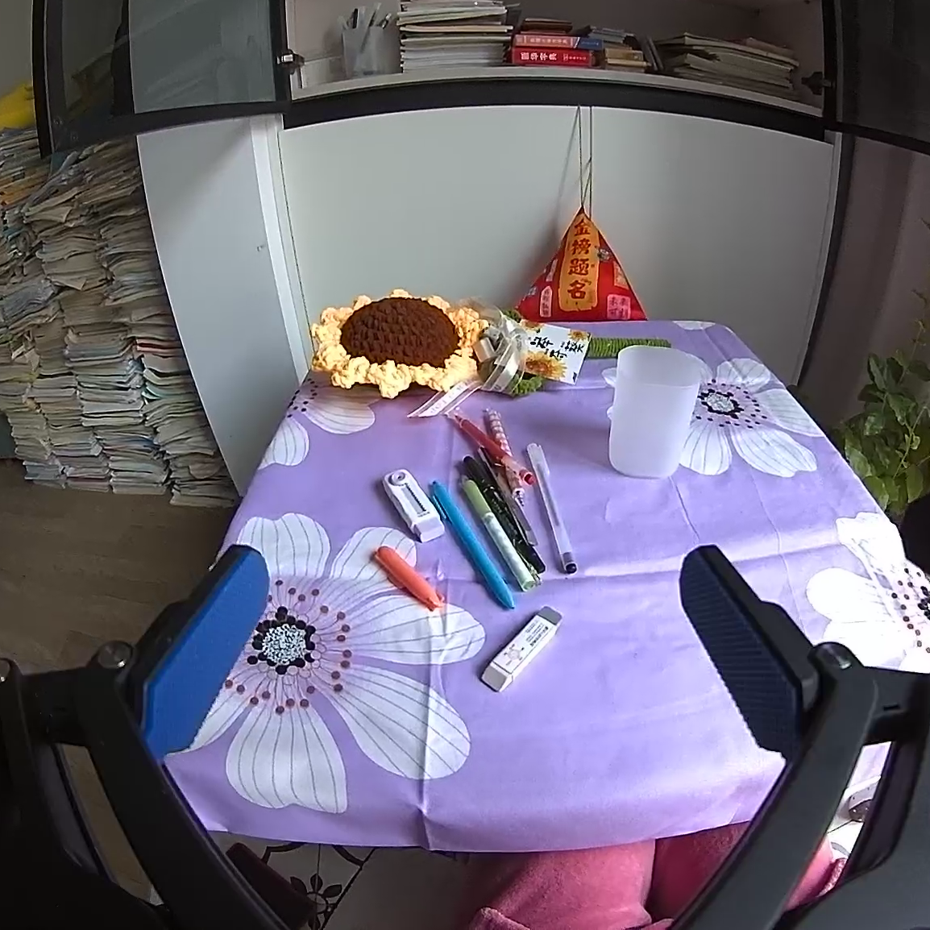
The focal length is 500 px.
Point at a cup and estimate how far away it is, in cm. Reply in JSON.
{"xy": [641, 393], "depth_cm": 37.0}
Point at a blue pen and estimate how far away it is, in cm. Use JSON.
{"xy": [448, 509], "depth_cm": 38.3}
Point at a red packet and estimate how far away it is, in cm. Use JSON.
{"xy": [583, 284], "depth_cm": 71.4}
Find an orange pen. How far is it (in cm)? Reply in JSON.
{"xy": [399, 571], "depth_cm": 32.9}
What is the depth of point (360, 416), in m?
0.509
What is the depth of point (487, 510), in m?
0.380
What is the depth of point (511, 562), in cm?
33.6
